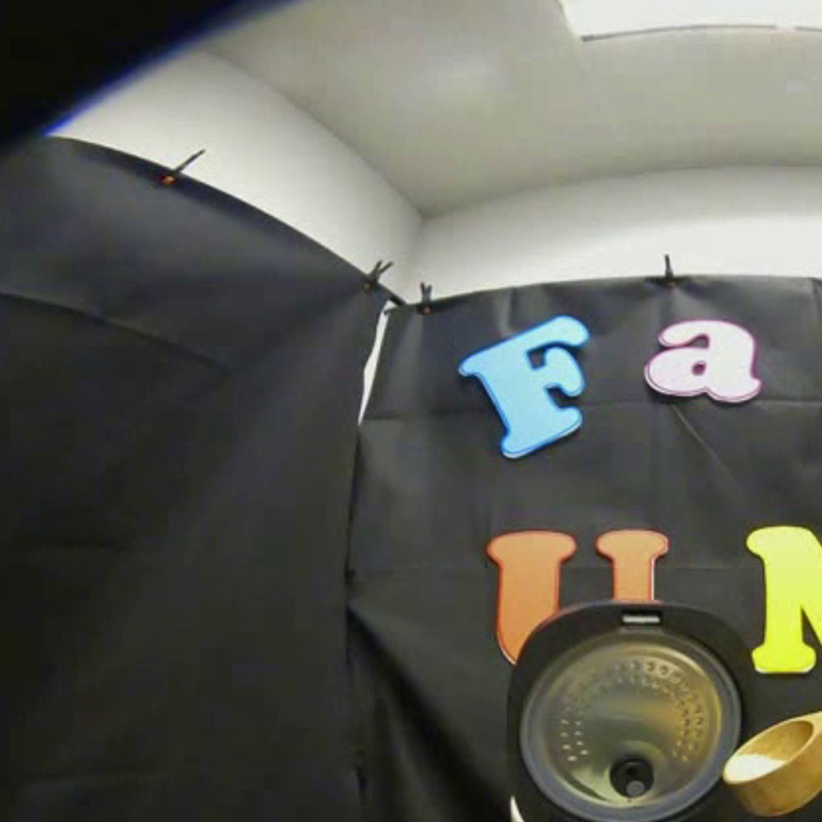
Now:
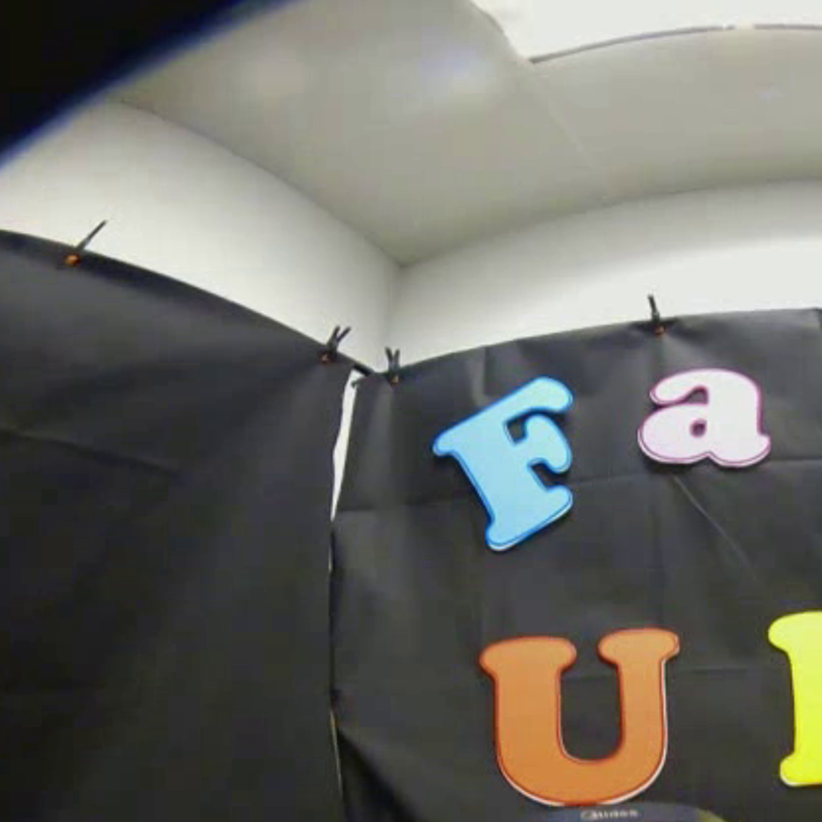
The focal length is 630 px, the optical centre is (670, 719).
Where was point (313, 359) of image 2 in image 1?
[357, 286]
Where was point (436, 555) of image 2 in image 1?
[453, 459]
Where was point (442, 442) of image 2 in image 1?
[468, 365]
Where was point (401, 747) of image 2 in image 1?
[407, 628]
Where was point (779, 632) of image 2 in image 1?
[757, 541]
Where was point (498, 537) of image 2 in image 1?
[512, 447]
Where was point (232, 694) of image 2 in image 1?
[260, 567]
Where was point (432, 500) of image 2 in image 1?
[453, 413]
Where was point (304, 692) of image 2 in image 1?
[322, 573]
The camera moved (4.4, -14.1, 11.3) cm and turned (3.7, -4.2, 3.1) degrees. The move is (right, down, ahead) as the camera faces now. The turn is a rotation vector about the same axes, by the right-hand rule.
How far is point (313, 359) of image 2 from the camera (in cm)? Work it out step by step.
Match in image 1: (357, 286)
Lens distortion: too large to triangulate
Depth by eye ≈ 85.9 cm
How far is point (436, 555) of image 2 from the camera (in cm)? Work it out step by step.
Match in image 1: (453, 459)
Lens distortion: too large to triangulate
Depth by eye ≈ 99.5 cm
